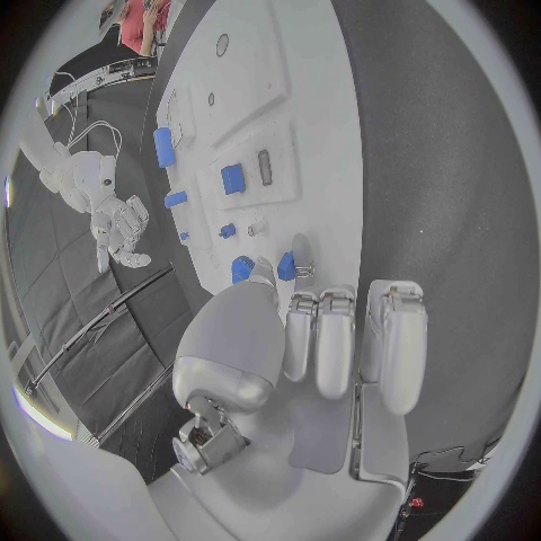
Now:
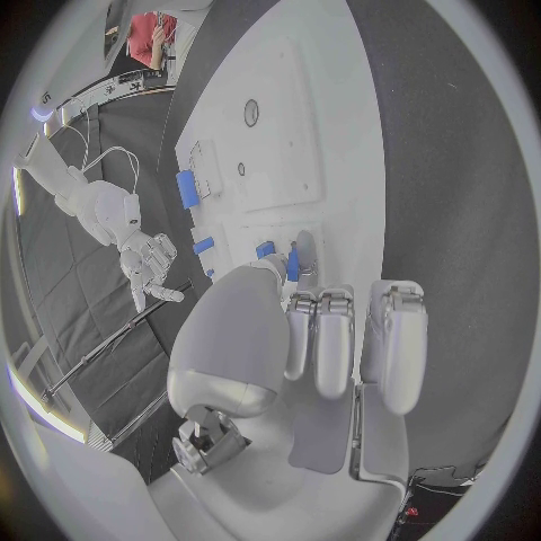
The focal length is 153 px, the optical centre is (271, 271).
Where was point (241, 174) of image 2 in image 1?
[211, 104]
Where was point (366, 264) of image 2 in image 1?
[344, 156]
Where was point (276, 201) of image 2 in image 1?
[243, 116]
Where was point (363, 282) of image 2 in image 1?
[343, 182]
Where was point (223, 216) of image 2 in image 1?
[196, 165]
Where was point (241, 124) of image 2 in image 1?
[213, 57]
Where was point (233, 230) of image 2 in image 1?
[205, 176]
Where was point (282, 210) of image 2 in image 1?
[249, 128]
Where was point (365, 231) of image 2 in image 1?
[337, 117]
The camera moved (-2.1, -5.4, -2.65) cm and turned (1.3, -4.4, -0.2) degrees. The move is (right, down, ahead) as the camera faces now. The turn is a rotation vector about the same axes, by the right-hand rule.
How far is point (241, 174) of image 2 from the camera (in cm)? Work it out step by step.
In image 1: (211, 104)
Lens distortion: too large to triangulate
Depth ≈ 15.7 cm
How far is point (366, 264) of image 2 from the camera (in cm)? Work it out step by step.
In image 1: (344, 156)
Lens distortion: too large to triangulate
Depth ≈ 10.8 cm
